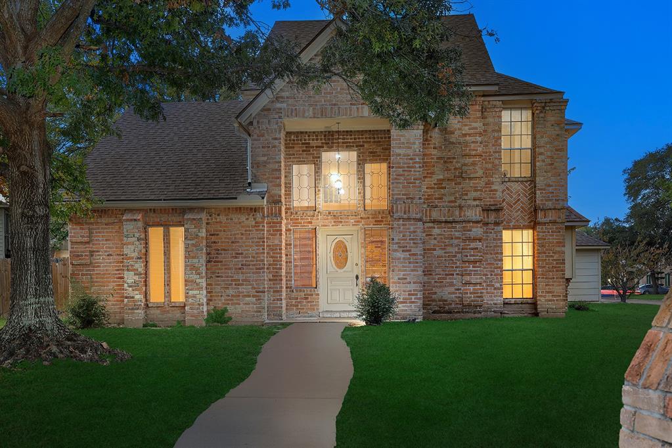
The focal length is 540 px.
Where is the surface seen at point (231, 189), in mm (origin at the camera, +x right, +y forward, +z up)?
(-2908, 15039, 960)

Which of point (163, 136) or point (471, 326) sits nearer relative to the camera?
point (471, 326)

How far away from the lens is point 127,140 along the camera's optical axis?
59.2 ft

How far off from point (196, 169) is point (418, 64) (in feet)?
27.8

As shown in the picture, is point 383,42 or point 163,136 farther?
point 163,136

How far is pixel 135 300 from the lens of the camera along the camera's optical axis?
15.0m

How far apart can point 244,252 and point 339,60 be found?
20.6ft

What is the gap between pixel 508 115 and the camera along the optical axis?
16.2 meters

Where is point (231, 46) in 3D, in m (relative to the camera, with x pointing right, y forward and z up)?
(-2.12, 10.97, 3.61)

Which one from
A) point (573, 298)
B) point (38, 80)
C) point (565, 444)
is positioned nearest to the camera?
point (565, 444)

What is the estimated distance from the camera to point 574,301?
79.5ft

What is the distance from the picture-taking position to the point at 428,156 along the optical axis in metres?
15.6

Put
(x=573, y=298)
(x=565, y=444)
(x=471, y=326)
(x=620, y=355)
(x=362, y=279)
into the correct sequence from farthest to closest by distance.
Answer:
(x=573, y=298) → (x=362, y=279) → (x=471, y=326) → (x=620, y=355) → (x=565, y=444)

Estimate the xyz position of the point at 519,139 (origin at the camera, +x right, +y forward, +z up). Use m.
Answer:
(5.51, 16.25, 2.54)

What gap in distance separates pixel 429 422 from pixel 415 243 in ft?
28.6

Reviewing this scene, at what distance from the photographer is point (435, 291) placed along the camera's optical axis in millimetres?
15469

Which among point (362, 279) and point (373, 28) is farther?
point (362, 279)

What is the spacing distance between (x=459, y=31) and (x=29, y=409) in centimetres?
1643

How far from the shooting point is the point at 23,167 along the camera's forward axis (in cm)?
956

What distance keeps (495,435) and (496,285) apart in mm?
10464

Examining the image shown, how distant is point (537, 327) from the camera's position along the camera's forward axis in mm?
13289

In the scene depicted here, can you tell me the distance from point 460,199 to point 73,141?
1019 centimetres

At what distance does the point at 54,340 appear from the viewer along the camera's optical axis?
364 inches
